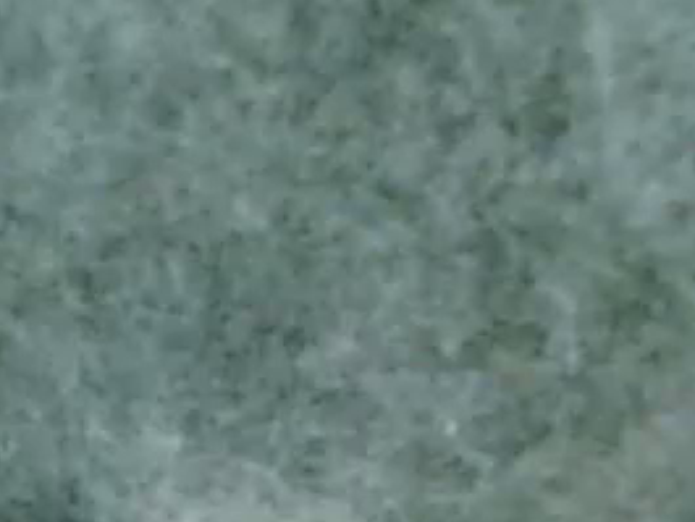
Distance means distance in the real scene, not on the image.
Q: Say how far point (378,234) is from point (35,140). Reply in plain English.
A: Approximately 0.038m.
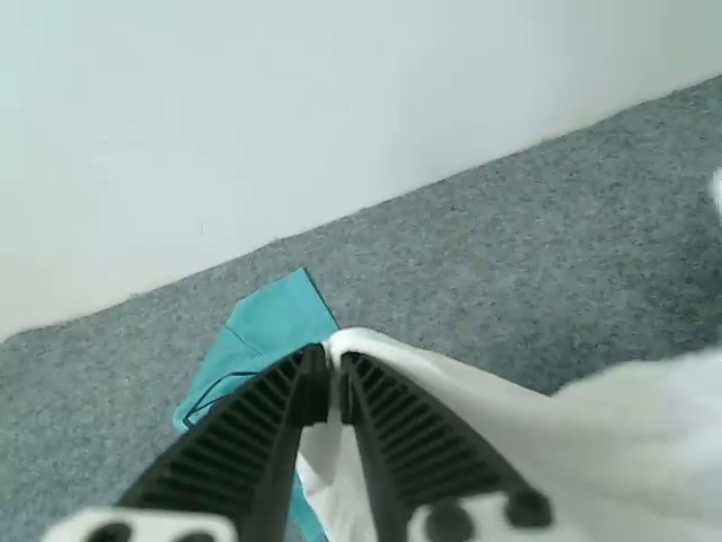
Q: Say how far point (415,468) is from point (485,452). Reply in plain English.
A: Approximately 0.013m.
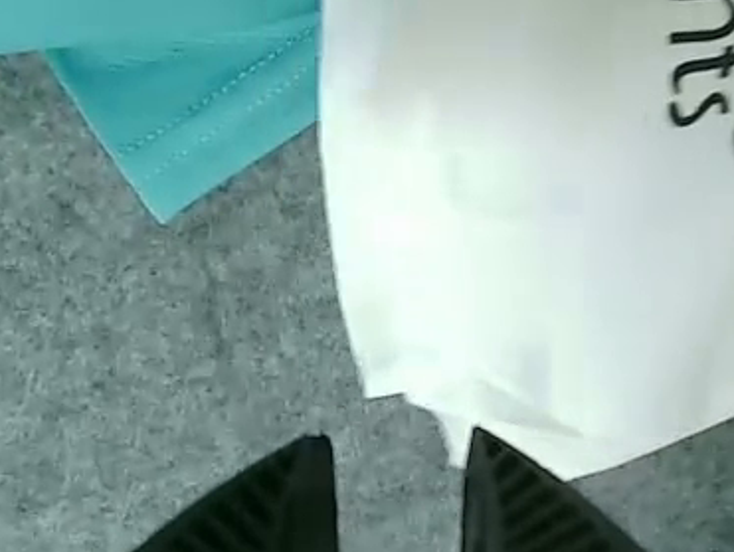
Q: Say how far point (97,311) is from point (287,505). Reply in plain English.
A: Approximately 0.116m.
